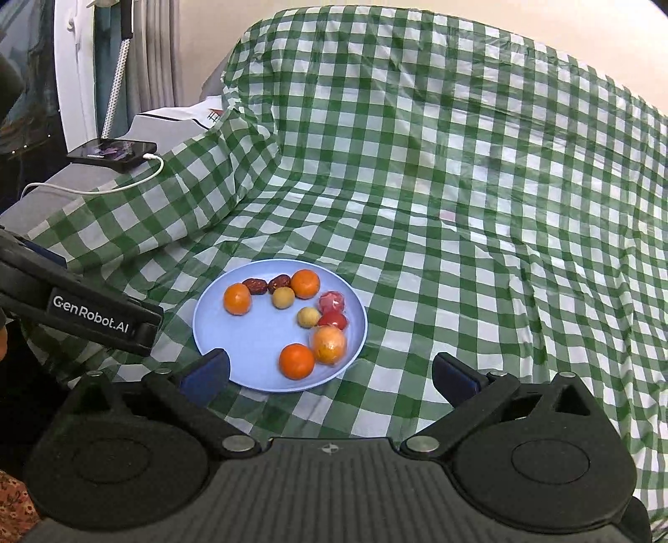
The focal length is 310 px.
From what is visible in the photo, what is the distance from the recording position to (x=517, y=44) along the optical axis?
44.4 centimetres

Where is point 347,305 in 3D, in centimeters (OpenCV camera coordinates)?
(2.0, 3.3, 37.9)

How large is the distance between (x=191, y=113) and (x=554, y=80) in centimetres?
77.0

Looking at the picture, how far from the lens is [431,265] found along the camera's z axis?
47.3 centimetres

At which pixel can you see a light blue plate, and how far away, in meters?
(251, 343), 0.336 meters

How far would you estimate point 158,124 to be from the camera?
453 mm

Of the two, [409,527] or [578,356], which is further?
[578,356]

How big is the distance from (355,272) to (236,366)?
21.8 centimetres

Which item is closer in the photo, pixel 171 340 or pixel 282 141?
pixel 171 340

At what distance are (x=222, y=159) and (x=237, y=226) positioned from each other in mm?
126

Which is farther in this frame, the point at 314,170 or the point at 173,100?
the point at 173,100

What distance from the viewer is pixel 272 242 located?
472mm

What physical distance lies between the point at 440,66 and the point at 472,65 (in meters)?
0.07

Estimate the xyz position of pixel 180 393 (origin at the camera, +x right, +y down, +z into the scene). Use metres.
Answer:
(-0.041, 0.031, 0.075)

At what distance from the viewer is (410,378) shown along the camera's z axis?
318mm

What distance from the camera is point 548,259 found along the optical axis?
500mm

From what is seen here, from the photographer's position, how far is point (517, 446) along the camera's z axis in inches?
1.94

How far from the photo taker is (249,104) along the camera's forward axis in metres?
0.63
